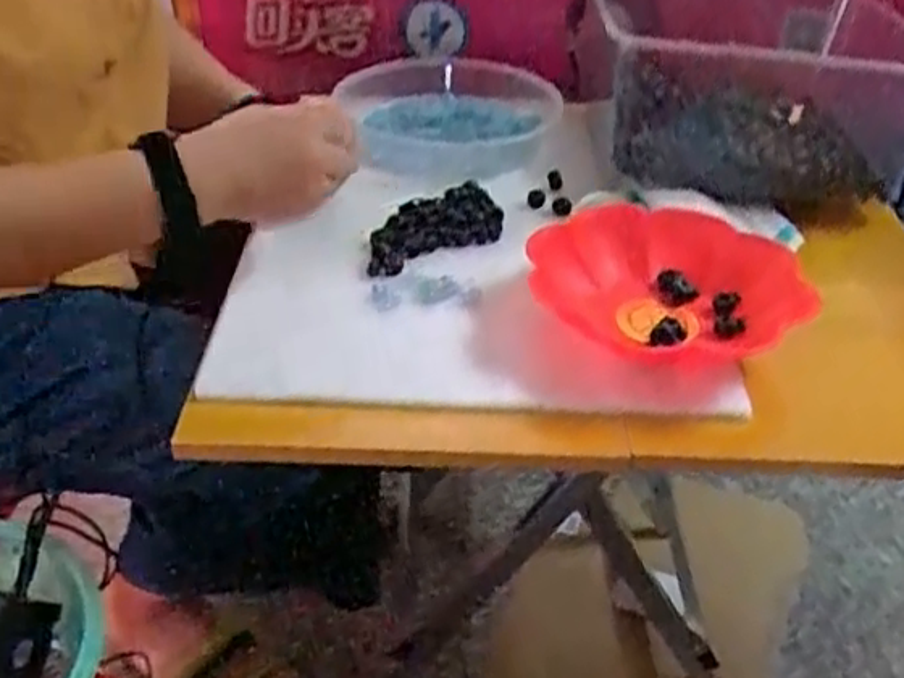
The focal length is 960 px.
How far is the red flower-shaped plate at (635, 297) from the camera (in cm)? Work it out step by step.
Opposite edges: (530, 269), (820, 306)
Actual span ~ 22.9 cm
Apparent span = sqrt((820 - 530)**2 + (306 - 269)**2) = 292 px
Depth = focal length * actual span / apparent span = 960 * 22.9 / 292 = 75.3 cm
